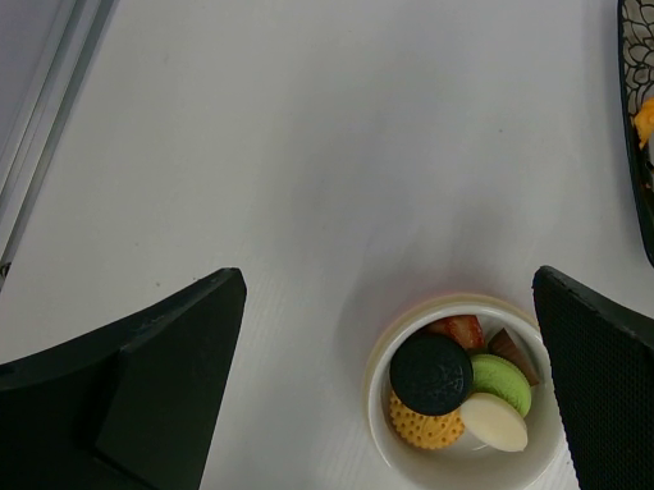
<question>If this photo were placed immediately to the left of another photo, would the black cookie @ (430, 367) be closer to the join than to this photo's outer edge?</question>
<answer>yes</answer>
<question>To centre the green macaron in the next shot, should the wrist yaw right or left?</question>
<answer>right</answer>
